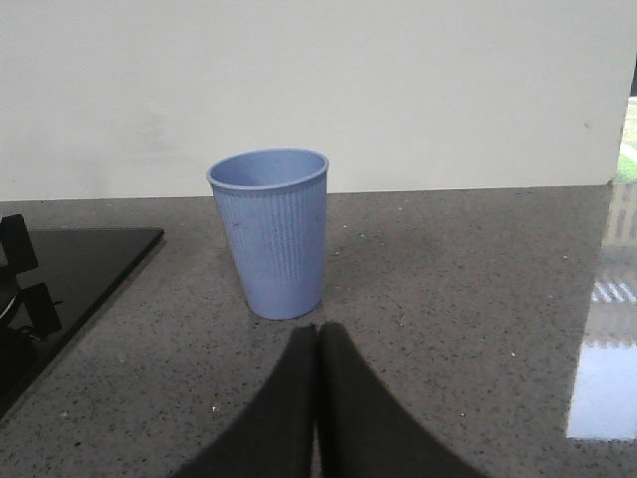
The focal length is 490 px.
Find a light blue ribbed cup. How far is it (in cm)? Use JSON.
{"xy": [271, 191], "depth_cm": 29.2}
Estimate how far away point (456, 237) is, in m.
0.45
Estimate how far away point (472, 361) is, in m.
0.30
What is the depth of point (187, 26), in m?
0.51
